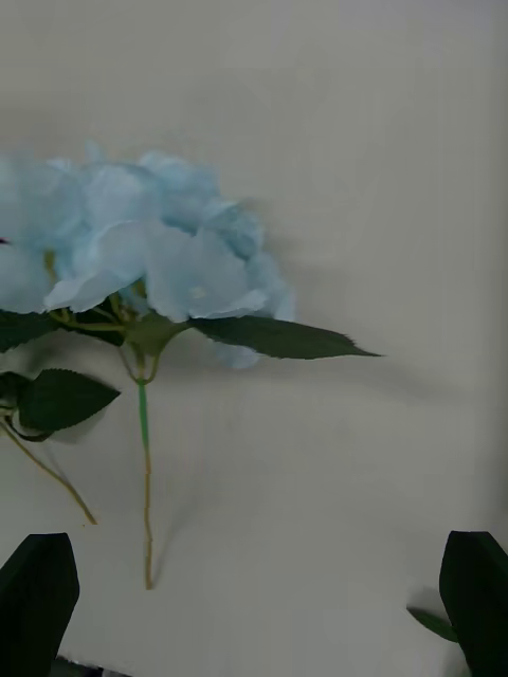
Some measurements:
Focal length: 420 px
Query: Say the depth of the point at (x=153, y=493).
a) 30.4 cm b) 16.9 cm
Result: a)
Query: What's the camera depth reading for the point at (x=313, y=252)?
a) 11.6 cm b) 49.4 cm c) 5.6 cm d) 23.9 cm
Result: d)
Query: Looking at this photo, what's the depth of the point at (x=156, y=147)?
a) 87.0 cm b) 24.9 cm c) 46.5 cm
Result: b)
